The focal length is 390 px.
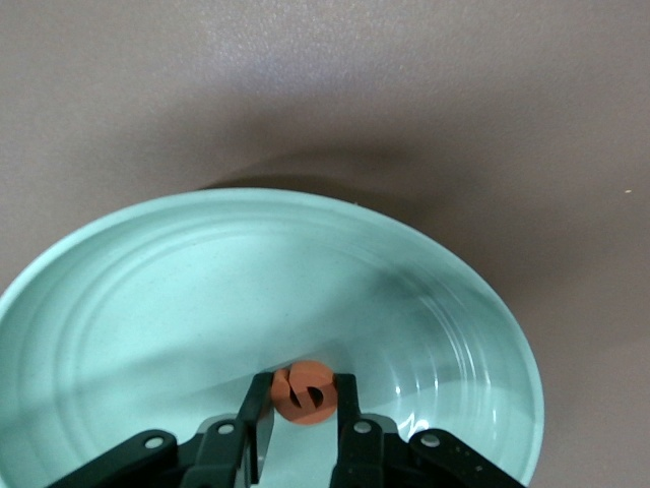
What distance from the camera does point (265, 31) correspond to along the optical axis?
0.114 meters

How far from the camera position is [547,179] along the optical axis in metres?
0.132

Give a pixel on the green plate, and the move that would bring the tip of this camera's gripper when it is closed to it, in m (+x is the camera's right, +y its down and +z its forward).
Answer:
(153, 306), offset (-0.051, -0.042, -0.026)

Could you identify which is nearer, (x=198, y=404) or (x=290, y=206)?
(x=290, y=206)

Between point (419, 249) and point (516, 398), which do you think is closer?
point (419, 249)

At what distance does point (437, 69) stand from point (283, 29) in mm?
47

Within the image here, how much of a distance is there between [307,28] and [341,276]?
76mm

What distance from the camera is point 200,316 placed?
14.0 centimetres

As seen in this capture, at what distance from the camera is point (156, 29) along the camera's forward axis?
0.372ft

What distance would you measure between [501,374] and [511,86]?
0.318 ft

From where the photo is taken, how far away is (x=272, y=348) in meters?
0.146

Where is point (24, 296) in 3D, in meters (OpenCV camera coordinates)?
(-0.092, 0.014, 0.118)

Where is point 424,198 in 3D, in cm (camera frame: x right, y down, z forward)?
(3.2, -1.7, 13.3)

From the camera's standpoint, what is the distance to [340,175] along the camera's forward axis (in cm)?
13.0

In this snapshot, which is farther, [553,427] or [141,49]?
[553,427]

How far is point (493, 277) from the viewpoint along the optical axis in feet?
0.474

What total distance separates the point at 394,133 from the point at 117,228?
0.088 m

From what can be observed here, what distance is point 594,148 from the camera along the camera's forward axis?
0.128 metres
